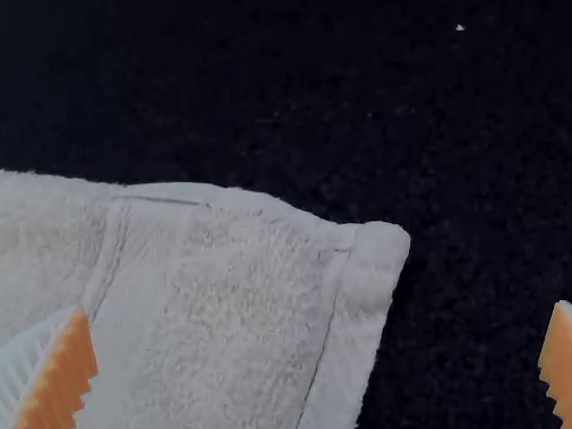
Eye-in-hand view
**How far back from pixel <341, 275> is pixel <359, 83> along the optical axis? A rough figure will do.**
35 mm

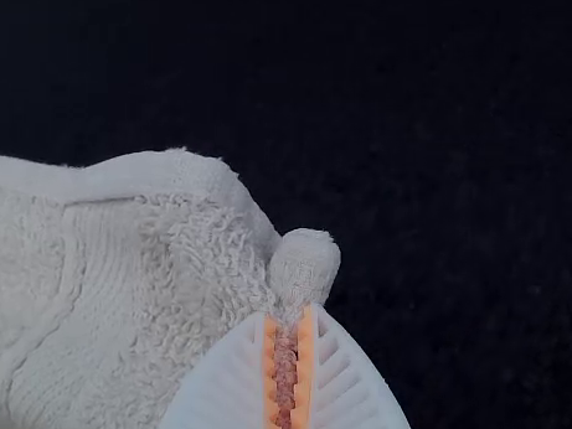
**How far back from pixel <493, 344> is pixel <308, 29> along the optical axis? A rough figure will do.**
77 mm

